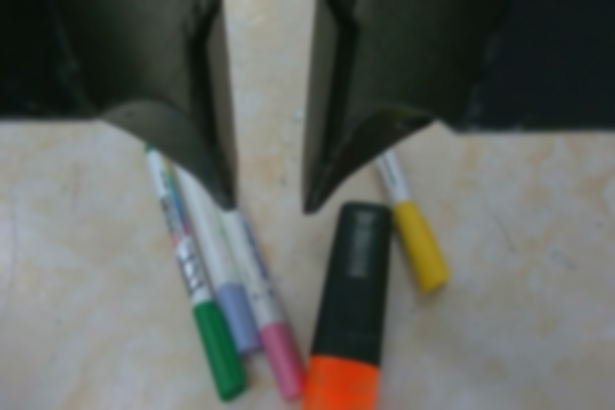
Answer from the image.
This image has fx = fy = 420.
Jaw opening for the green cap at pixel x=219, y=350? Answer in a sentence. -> To grasp the green cap at pixel x=219, y=350, the gripper must open about 12 mm.
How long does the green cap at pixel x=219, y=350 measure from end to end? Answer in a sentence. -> In real life, the green cap at pixel x=219, y=350 is about 42 mm long.
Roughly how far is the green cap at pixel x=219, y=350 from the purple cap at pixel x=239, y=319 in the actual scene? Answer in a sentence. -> The vector from the green cap at pixel x=219, y=350 to the purple cap at pixel x=239, y=319 has a length of 15 mm.
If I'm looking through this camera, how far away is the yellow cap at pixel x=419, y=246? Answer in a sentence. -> Relative to the camera, the yellow cap at pixel x=419, y=246 sits at a depth of 179 mm.
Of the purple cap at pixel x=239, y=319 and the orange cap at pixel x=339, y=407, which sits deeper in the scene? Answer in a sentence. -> Seen from the camera, of the purple cap at pixel x=239, y=319 and the orange cap at pixel x=339, y=407 the further one is the purple cap.
